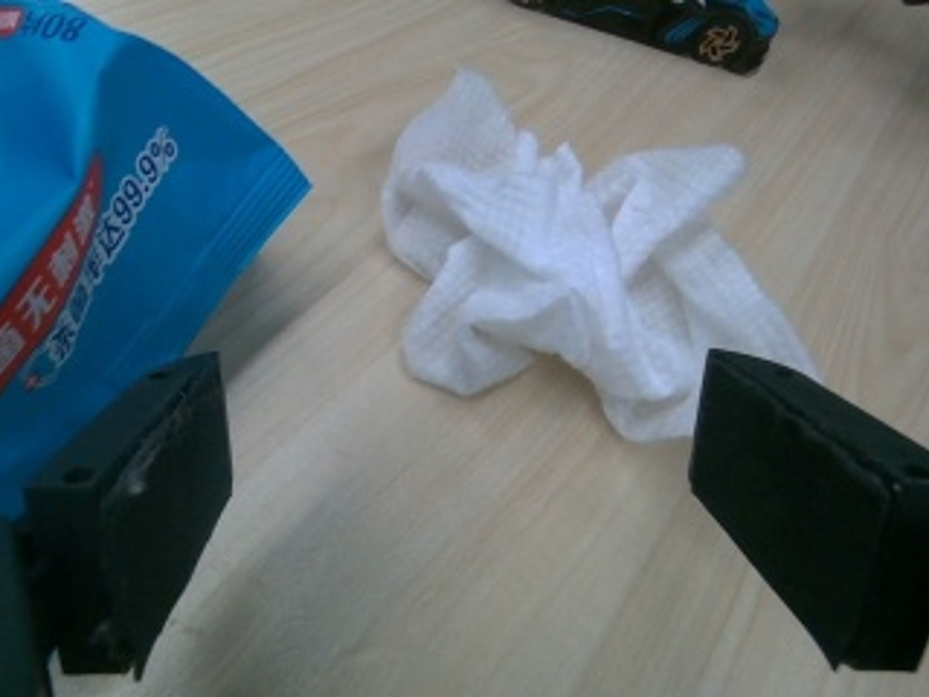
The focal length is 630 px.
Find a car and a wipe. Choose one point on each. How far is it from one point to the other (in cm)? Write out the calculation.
Car: at (718, 33), depth ≈ 28.4 cm
Wipe: at (582, 268), depth ≈ 15.1 cm
Gap in the image plane ≈ 16.0 cm
Depth gap = 28.4 - 15.1 = 13.3 cm
Distance = √(gap in the image plane² + depth gap²) = √(16.0² + 13.3²) = 20.8 cm
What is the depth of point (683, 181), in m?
0.187
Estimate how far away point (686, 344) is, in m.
0.175
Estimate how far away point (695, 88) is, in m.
0.282
